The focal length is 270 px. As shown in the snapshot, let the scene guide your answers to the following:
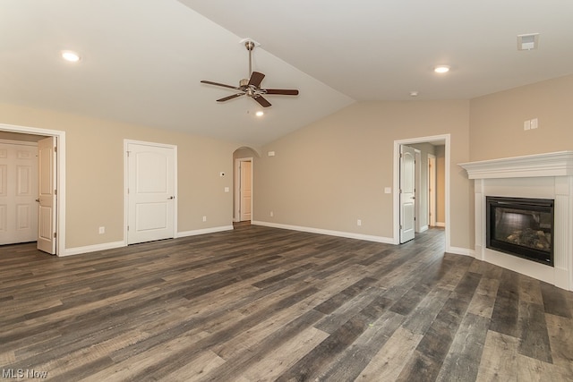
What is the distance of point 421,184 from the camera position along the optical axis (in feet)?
23.4

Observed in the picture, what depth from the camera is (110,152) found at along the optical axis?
200 inches

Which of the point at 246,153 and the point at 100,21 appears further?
the point at 246,153

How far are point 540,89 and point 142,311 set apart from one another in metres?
5.57

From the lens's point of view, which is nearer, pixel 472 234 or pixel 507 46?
pixel 507 46

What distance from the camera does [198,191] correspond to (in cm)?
655

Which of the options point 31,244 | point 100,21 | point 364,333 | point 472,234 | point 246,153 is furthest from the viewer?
point 246,153

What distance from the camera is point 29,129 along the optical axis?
4207 mm

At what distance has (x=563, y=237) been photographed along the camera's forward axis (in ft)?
10.4

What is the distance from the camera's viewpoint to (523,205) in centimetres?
362

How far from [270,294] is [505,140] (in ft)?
13.6

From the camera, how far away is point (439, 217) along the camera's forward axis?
26.8 ft

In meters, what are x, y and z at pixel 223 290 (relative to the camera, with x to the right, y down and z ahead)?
(-0.72, 1.13, 3.08)

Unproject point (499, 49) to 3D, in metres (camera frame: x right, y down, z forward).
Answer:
(2.27, -1.51, 2.88)

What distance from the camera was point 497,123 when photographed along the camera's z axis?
4215 mm

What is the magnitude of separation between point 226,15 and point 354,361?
332cm

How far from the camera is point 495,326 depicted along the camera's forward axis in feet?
7.57

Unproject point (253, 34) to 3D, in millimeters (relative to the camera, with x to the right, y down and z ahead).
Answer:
(-381, -1829, 3148)

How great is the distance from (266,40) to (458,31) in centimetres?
204

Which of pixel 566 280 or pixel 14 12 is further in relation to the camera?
pixel 566 280

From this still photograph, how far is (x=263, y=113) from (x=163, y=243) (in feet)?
11.3

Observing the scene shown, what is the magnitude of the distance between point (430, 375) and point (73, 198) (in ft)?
18.3

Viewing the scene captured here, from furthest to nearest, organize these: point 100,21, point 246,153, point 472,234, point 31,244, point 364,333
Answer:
point 246,153
point 31,244
point 472,234
point 100,21
point 364,333
